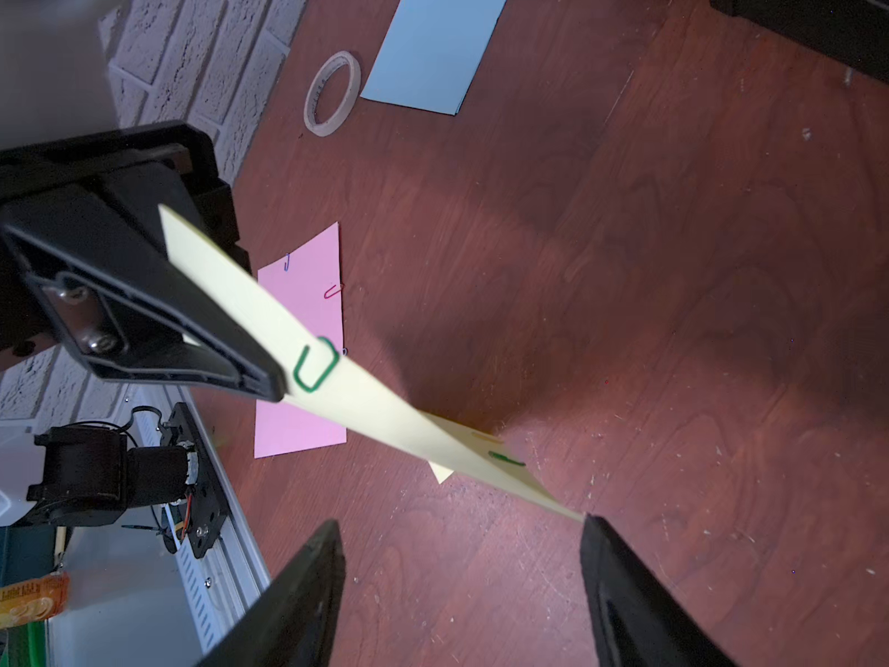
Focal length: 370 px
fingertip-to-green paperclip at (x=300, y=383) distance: 70 millimeters
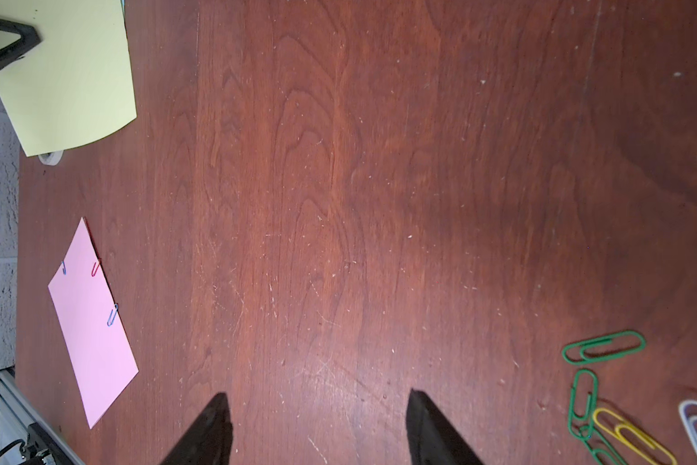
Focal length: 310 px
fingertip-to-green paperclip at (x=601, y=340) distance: 123 millimeters
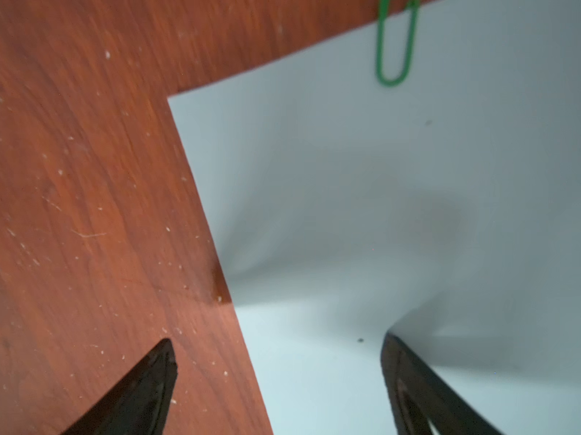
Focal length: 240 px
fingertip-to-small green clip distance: 96 millimeters
